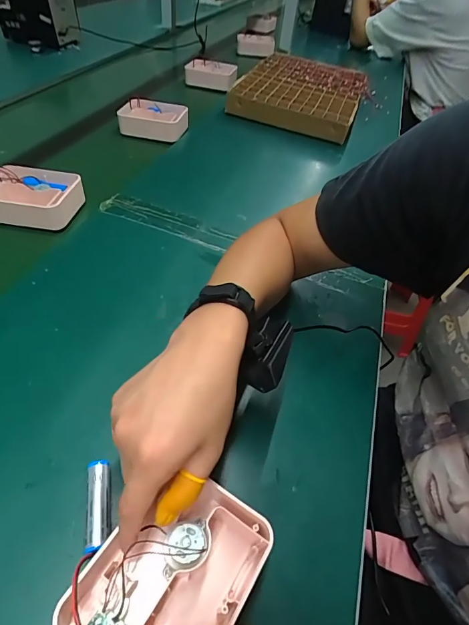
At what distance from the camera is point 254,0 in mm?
1859

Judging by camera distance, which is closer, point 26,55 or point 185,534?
point 185,534

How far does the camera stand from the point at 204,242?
1.791ft

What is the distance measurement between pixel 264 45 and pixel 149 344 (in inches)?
52.17

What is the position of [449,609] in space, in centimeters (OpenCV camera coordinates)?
(20.2, 27.9, 35.0)

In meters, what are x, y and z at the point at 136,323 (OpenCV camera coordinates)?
(-0.115, 0.013, 0.440)

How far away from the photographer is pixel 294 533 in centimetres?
31.7

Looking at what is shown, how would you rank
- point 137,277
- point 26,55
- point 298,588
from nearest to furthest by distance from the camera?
1. point 298,588
2. point 137,277
3. point 26,55

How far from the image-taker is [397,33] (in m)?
1.28

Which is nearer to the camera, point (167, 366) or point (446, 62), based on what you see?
point (167, 366)

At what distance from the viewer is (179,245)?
0.54m

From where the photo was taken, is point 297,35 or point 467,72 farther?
point 297,35

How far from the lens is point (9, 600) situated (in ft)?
0.87

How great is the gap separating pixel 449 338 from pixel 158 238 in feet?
1.28

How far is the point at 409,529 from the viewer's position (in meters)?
0.38

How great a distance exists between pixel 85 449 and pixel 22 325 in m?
0.17

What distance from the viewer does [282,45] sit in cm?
115.8

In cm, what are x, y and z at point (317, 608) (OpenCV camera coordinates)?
(6.4, 22.7, 28.6)

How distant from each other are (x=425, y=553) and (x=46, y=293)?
495 millimetres

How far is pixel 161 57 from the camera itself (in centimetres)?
121.3

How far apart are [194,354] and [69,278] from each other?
0.899 feet

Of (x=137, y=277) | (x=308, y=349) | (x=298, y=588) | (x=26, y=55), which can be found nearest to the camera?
(x=298, y=588)

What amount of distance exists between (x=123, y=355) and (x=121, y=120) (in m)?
0.55
